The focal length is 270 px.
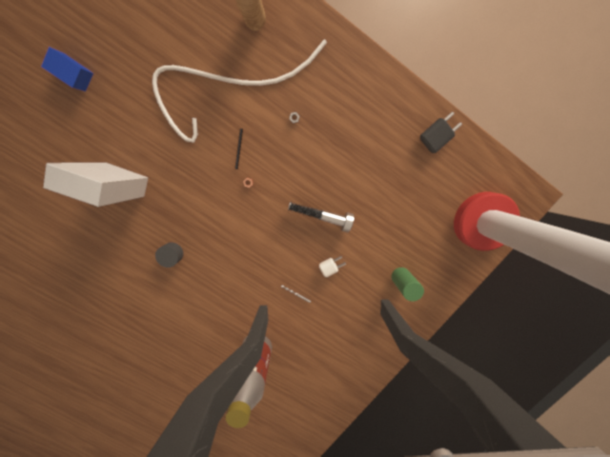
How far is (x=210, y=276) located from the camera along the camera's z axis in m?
0.453

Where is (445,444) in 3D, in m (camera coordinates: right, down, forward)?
(0.236, 0.363, 0.454)

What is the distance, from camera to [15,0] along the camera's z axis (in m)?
0.359

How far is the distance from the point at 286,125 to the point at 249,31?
0.421ft

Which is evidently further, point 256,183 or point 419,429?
point 419,429

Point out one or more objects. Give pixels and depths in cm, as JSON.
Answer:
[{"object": "bottle", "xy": [250, 390], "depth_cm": 37.3}, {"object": "bolt", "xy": [325, 216], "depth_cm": 40.3}, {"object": "charger", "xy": [330, 267], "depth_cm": 42.7}, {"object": "nut", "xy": [296, 114], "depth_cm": 38.4}, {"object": "cylinder", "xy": [407, 284], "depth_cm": 39.2}]

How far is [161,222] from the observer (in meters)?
0.431

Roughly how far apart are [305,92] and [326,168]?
11.0cm

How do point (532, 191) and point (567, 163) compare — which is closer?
point (532, 191)

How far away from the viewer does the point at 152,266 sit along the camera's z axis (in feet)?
1.475

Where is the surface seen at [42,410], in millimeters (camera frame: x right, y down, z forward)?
(-511, 355, 526)

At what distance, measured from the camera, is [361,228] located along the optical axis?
1.412ft

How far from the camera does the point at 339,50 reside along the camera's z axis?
1.212 feet

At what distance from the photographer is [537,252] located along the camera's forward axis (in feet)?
0.970

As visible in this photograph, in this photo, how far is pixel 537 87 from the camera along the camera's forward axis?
929mm

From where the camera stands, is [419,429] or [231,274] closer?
[231,274]

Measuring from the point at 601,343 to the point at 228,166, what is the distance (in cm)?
56.8

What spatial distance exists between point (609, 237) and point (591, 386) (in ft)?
4.434
